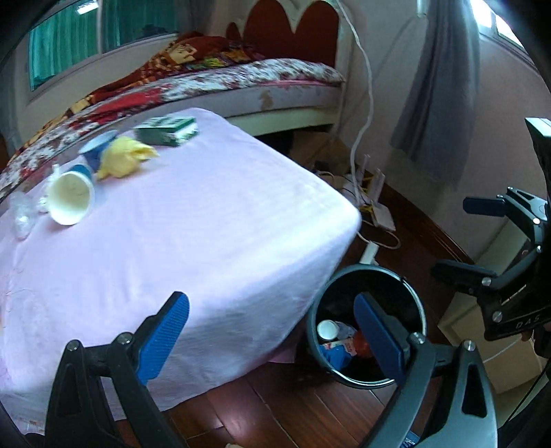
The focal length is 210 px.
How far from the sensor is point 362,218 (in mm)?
826

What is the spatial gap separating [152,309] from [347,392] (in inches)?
20.90

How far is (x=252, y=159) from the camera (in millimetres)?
259

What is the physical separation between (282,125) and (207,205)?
72.4 cm

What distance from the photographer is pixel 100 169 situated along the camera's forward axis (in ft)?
0.81

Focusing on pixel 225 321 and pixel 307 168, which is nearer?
pixel 225 321

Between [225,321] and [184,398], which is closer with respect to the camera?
[225,321]

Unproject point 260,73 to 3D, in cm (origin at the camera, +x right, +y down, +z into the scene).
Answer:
(-3.1, -57.1, 58.9)

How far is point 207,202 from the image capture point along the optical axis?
204 mm

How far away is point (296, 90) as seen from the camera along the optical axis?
26.74 inches

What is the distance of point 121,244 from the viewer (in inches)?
6.63

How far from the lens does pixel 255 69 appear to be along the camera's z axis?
23.04 inches

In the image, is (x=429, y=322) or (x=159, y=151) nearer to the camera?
(x=159, y=151)

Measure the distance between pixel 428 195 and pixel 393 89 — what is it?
1.582 ft

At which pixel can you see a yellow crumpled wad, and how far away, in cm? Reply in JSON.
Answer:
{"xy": [124, 157], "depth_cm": 21.0}

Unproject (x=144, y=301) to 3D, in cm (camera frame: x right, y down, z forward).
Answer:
(-9.4, 5.0, 13.4)

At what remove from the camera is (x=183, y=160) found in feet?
0.87

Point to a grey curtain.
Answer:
(444,86)

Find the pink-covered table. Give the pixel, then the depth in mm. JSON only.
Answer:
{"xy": [193, 241], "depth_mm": 171}

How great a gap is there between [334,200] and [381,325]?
0.15 m

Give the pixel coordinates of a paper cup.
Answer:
[70, 198]

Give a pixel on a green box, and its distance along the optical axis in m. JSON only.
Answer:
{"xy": [169, 131], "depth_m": 0.283}
